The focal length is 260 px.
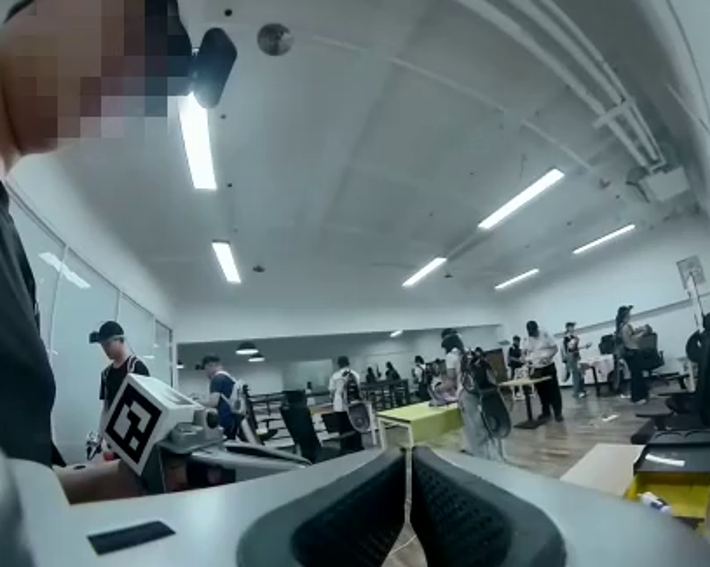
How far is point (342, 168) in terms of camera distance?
335.5 cm

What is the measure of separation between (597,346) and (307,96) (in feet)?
22.526

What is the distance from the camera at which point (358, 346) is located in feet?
20.007

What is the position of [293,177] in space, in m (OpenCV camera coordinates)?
(-0.817, -1.390, 3.443)

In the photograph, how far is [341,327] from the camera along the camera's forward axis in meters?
5.420

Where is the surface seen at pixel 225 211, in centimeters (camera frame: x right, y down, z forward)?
(-195.1, -109.0, 391.6)

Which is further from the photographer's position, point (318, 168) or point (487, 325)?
point (487, 325)

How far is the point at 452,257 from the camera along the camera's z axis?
527.3 centimetres

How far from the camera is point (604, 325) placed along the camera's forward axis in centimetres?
411.9

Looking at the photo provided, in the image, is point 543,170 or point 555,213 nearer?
point 543,170

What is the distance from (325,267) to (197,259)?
250.6 centimetres

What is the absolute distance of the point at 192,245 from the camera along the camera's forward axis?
4.556 meters

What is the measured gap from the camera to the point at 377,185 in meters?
3.672

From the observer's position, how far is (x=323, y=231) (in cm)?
464.6

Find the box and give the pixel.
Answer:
[672,498]

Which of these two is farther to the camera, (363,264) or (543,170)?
(363,264)

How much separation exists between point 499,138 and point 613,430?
12.521 feet

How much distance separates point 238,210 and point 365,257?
2642 mm
